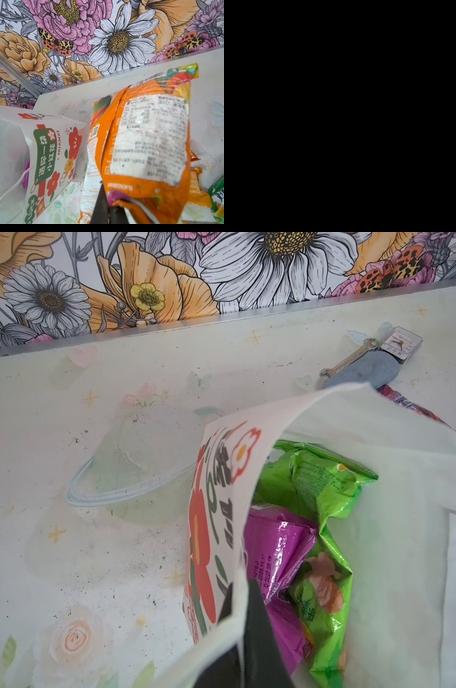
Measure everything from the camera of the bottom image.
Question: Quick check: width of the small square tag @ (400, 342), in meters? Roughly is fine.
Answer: Around 0.06 meters across.

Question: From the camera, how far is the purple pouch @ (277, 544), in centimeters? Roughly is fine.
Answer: Looks like 18 centimeters.

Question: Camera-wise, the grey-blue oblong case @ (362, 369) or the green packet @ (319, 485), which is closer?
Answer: Pretty sure it's the green packet.

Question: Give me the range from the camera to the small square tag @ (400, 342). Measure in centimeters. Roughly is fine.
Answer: Depth: 49 centimeters.

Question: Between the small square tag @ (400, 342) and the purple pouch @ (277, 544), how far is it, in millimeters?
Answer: Straight line: 489 millimeters.

